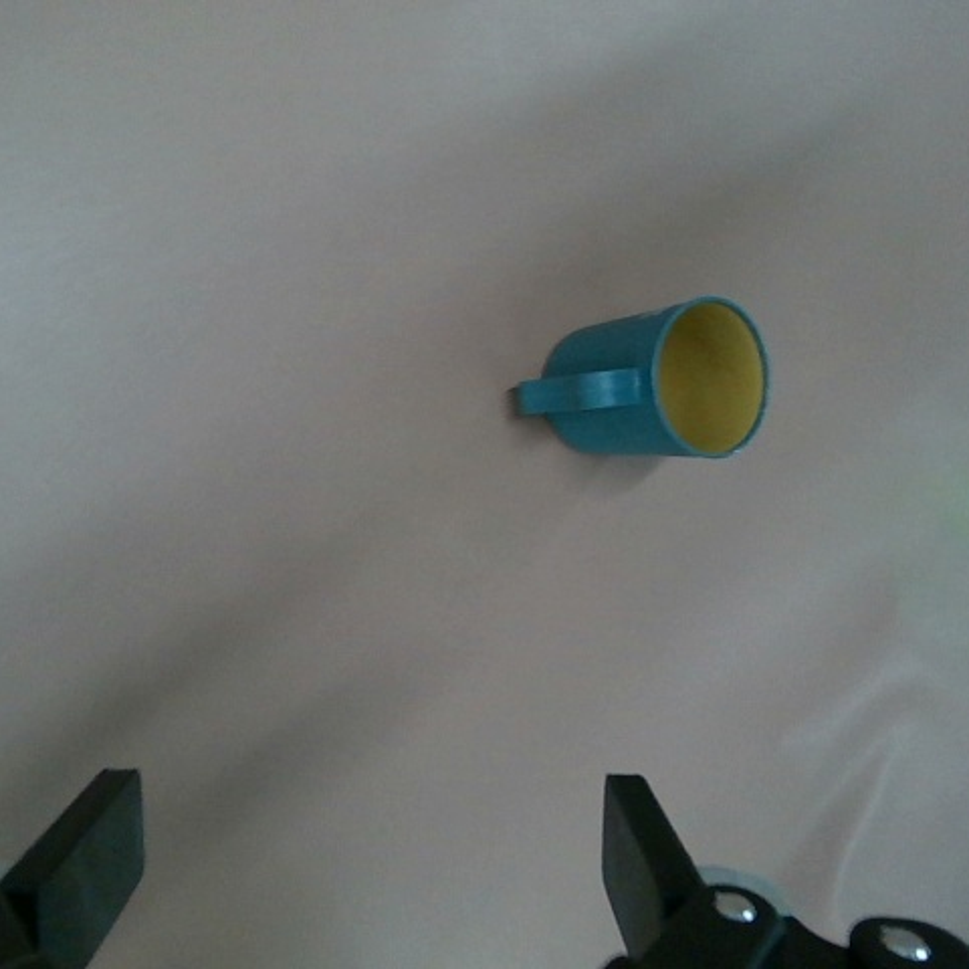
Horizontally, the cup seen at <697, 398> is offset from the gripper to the right.
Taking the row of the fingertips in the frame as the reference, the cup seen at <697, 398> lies above it.
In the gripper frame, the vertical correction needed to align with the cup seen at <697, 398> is 9.0 cm up.
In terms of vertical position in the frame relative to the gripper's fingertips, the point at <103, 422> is further up.
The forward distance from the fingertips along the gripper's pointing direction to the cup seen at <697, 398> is 26.8 cm.
